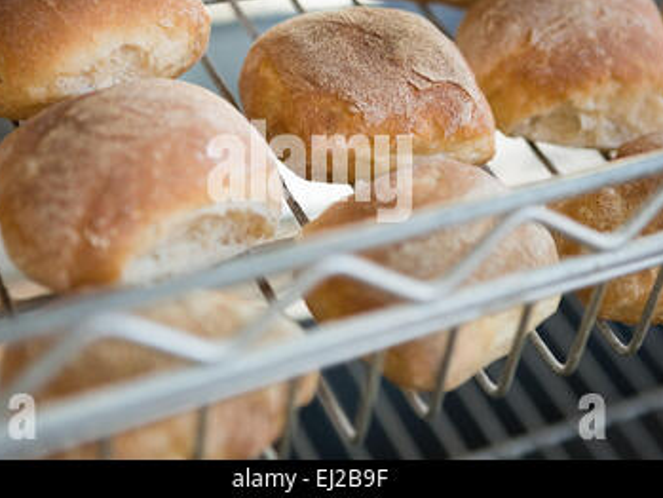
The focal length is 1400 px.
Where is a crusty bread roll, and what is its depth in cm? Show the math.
Pixel: (137, 362)
Edges: (0, 373), (312, 388)
Apparent span = √((312 − 0)² + (388 − 373)²) = 312 px
True span ≈ 9.5 cm
Depth = focal length × true span ÷ apparent span = 1400 × 9.5 ÷ 312 = 42.6 cm
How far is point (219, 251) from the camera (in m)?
0.477
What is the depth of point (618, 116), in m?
0.566
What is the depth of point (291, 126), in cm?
51.5
